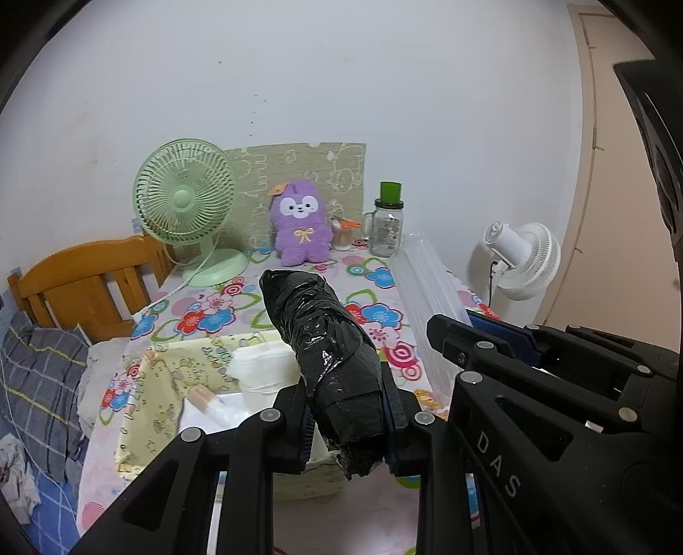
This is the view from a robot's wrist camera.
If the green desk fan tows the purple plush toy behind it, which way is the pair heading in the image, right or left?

left

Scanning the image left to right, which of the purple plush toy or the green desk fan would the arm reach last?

the purple plush toy

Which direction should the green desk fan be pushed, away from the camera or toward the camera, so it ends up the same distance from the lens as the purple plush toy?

away from the camera

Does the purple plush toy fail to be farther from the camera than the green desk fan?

no

